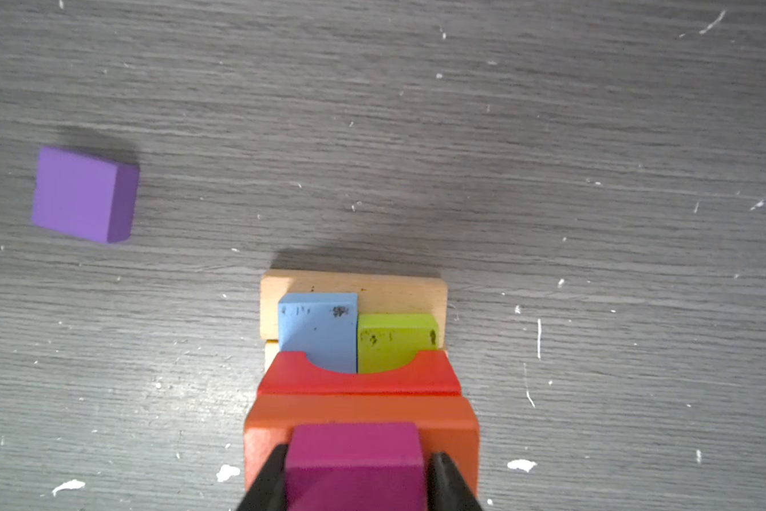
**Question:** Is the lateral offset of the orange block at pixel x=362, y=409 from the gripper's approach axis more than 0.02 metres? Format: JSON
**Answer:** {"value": false}

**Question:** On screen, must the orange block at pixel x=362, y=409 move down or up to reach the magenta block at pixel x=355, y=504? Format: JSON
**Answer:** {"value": "down"}

